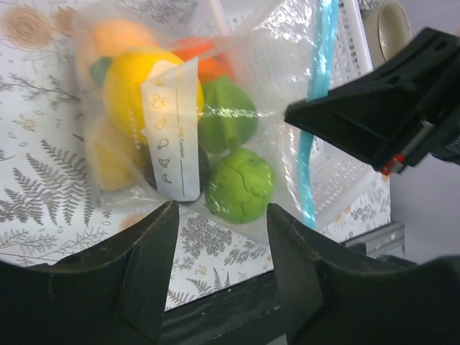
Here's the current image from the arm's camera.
(1) Suppose a haze effect is added that grows stronger toward the bottom of the picture; which of the green toy fruit seen at (240,187) or the wrinkled green fruit seen at (228,120) looks hazier?
Solution: The green toy fruit
(2) With pixel rows counted downward from the top edge, which has the larger row number, the wrinkled green fruit seen at (228,120) or the green toy fruit seen at (240,187)?
Solution: The green toy fruit
